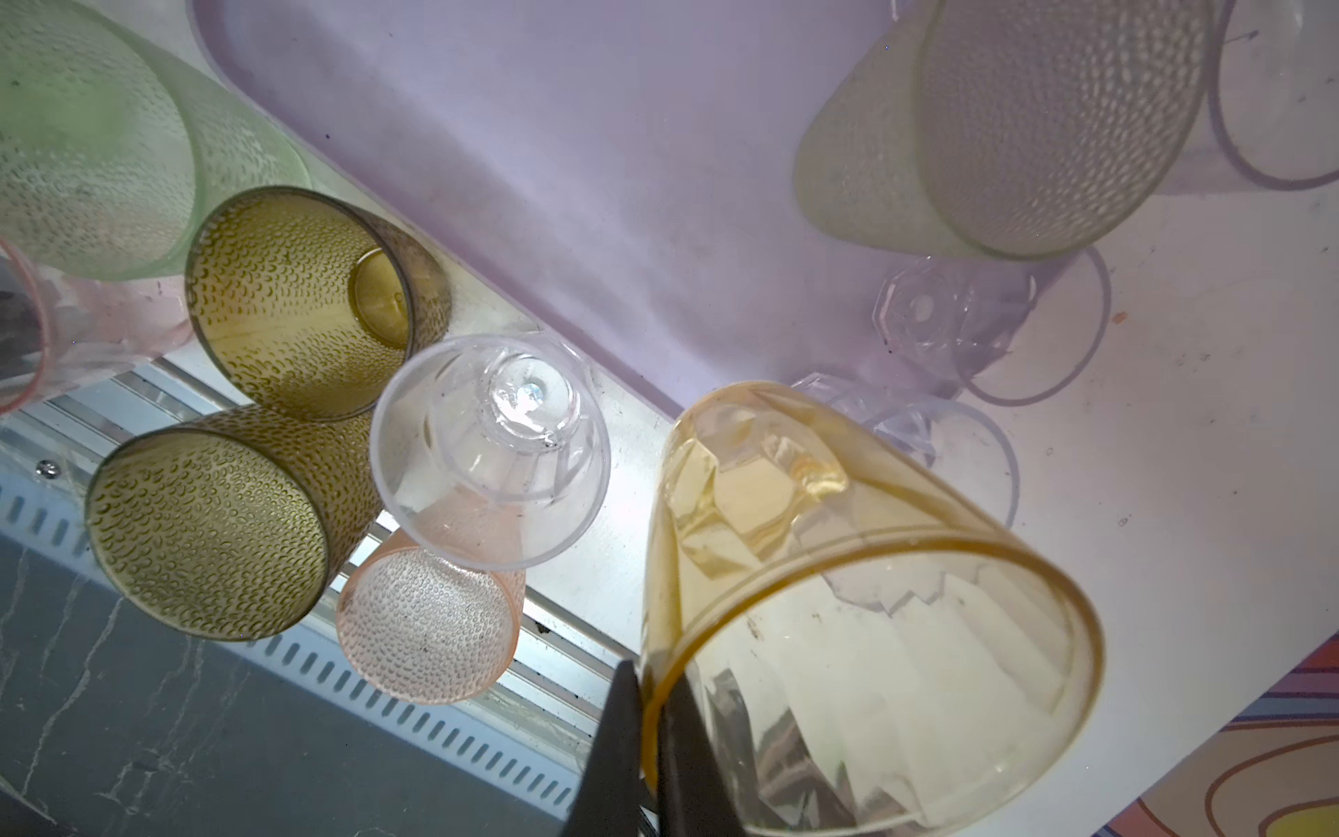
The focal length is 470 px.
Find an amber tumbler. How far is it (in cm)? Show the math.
Pixel: (188, 545)
Edges: (221, 413), (248, 639)
Size in pixels = √((248 - 221)² + (639 - 413)²) = 228 px
Real size ≈ 7.9 cm
Depth = focal length × real size / size in pixels = 470 × 7.9 / 228 = 16.3 cm
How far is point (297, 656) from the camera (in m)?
0.28
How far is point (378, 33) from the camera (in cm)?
20.0
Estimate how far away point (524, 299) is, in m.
0.23
